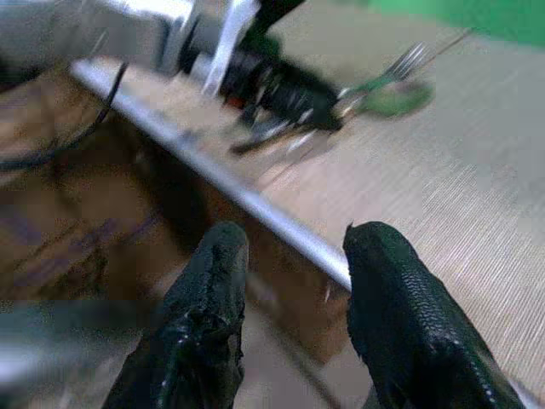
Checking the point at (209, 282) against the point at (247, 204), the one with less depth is the point at (209, 282).
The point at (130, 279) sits 89.7 cm from the camera.
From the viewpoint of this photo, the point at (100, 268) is 81.5 cm away.
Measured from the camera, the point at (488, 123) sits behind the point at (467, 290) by 8.9 cm.
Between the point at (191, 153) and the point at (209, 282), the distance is 25.4 cm.
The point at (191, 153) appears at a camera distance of 31.0 cm.
